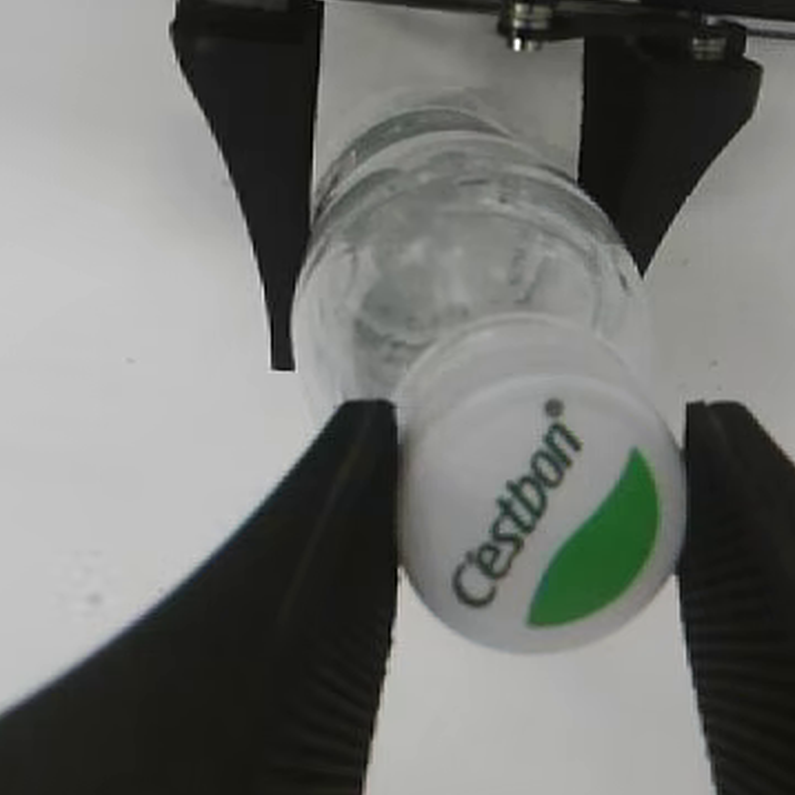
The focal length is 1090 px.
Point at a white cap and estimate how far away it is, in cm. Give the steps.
Position in the image: (540, 469)
Edges: (541, 318), (541, 651)
Size in pixels = 651 - 318 = 333 px
Real size ~ 3.6 cm
Distance from the camera = focal length * real size / size in pixels = 1090 * 3.6 / 333 = 11.8 cm
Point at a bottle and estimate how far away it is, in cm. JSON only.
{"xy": [467, 292], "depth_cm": 15.3}
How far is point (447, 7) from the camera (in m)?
0.20
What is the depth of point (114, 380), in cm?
27.7
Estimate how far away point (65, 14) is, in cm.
25.8
